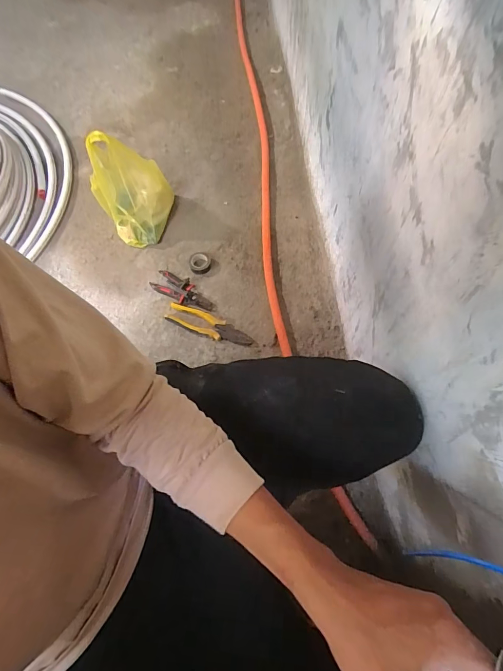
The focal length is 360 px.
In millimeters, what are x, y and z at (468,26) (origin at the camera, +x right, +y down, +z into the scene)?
(185, -263, 304)

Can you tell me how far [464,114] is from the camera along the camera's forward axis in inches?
12.47

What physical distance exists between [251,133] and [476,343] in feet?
3.531

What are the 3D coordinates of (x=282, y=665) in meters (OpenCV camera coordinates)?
(0.036, 0.378, 0.409)

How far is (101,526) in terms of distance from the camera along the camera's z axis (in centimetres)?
36.1

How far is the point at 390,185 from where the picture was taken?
0.494 metres

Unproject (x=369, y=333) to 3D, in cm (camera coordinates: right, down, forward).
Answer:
(20.6, -0.4, 62.3)

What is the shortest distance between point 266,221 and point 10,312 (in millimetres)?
836

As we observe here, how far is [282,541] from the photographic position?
0.274 metres

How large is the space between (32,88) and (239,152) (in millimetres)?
816

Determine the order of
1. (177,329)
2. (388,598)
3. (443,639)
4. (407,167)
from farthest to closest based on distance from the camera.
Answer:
1. (177,329)
2. (407,167)
3. (388,598)
4. (443,639)

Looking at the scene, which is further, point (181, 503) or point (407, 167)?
point (407, 167)

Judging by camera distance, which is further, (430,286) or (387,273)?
(387,273)

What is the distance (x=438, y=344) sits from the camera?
1.346ft

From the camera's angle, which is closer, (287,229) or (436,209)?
(436,209)

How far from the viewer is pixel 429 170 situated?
1.265ft

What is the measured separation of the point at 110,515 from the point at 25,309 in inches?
9.34

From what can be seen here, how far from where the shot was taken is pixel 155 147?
3.660 feet

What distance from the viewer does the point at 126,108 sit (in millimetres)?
1159

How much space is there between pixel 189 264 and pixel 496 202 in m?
0.748

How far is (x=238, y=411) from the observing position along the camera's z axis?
423 mm

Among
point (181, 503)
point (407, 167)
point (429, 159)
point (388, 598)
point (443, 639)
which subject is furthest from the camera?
point (407, 167)

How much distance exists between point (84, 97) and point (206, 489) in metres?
1.410
